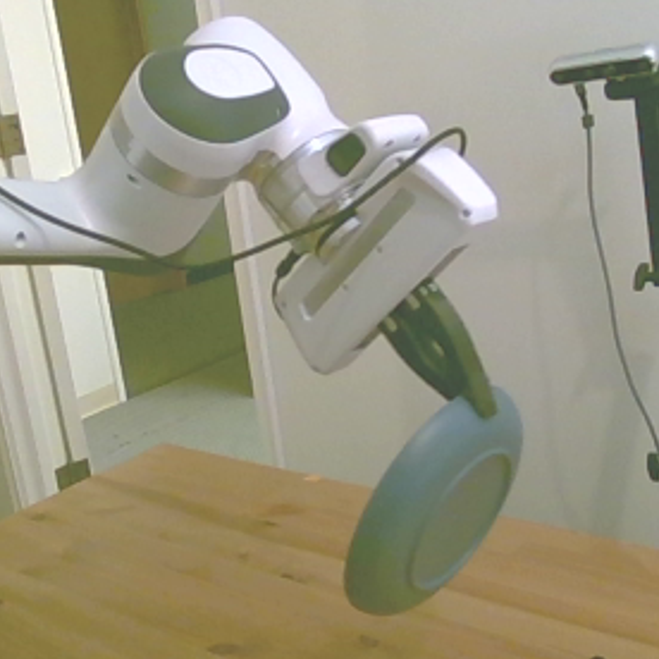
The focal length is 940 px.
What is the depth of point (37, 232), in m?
0.63
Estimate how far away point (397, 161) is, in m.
0.61
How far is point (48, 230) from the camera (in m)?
0.64
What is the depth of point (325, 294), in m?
0.70
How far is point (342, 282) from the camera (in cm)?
68.2
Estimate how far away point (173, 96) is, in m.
0.60
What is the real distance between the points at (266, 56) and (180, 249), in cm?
15.4
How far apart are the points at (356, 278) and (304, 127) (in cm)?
11.3
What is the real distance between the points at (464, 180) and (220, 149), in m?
0.16
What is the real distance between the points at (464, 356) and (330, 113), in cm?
20.3
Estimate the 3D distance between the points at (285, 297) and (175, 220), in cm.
11.4
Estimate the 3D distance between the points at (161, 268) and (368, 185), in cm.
17.4
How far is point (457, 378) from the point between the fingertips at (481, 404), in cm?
2.6
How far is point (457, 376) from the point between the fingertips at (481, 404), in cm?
2.7
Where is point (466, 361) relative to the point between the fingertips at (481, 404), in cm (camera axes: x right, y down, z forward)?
-1.1, -3.0, -0.4
